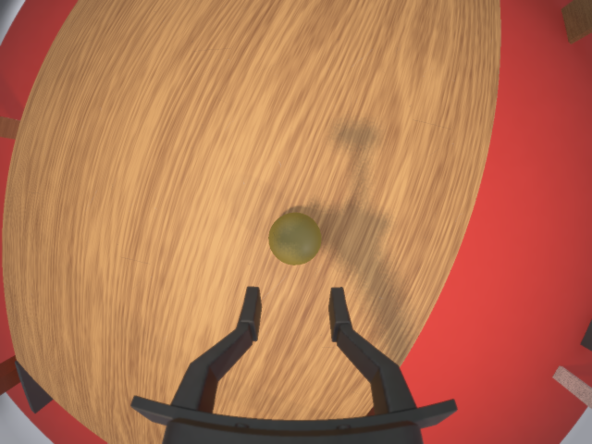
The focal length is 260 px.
<question>Of point [84, 327] and the ball at pixel [294, 239], which lies nearer to the camera?
1: point [84, 327] 2: the ball at pixel [294, 239]</question>
<answer>2</answer>
<question>Report the depth value at point [301, 191].
1: 11.7 centimetres 2: 16.9 centimetres 3: 35.2 centimetres 4: 24.4 centimetres</question>
<answer>3</answer>
<question>If I'm looking through this camera, how far away is point [305, 298]?
1: 74.0 centimetres 2: 150.6 centimetres 3: 36.3 centimetres</question>
<answer>3</answer>
<question>Which has the larger depth value, point [553, 346] or point [167, 101]?
1: point [553, 346] 2: point [167, 101]</question>
<answer>1</answer>
